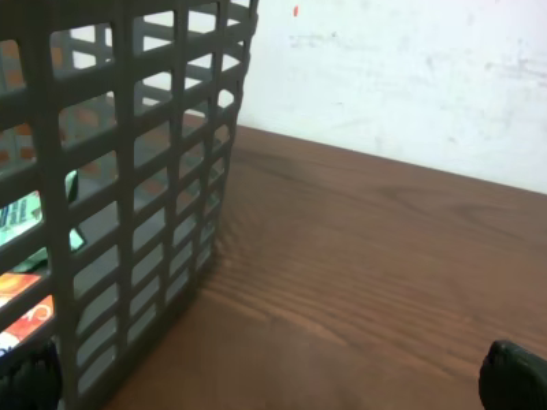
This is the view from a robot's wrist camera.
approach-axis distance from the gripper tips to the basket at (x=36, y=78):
5.0 cm
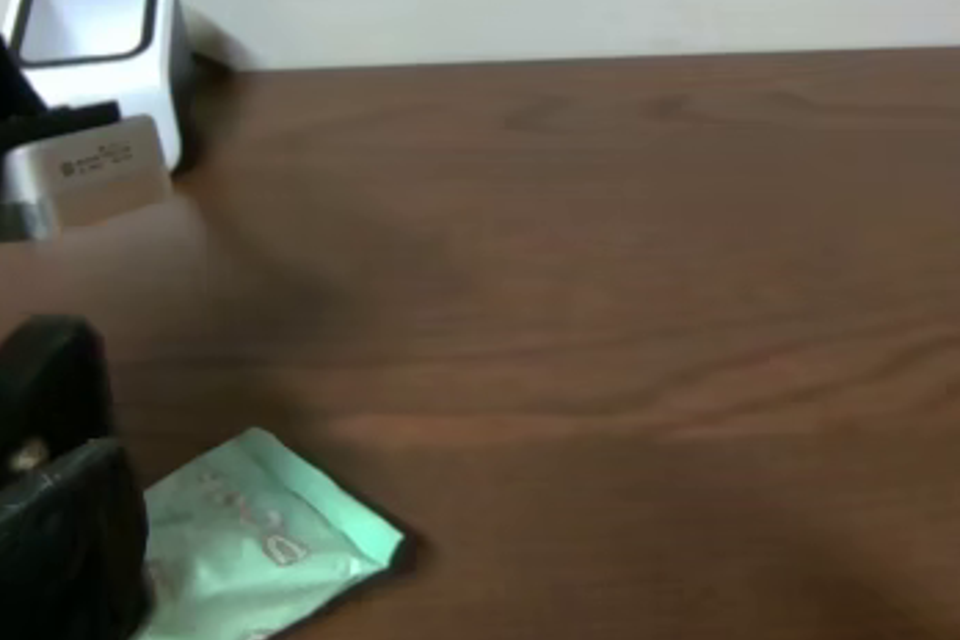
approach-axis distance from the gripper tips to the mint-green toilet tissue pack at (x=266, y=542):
12.6 cm
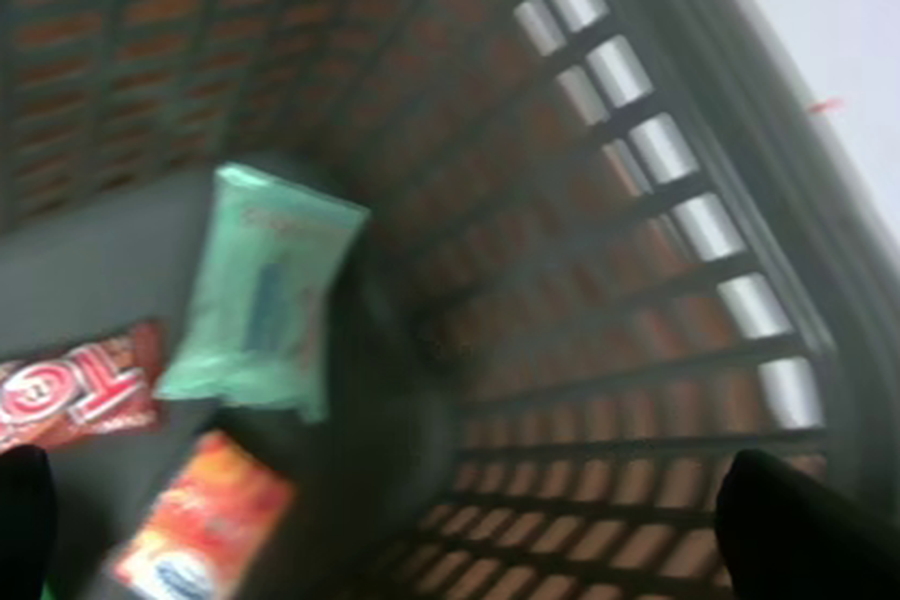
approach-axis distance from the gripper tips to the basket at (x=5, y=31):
13.7 cm
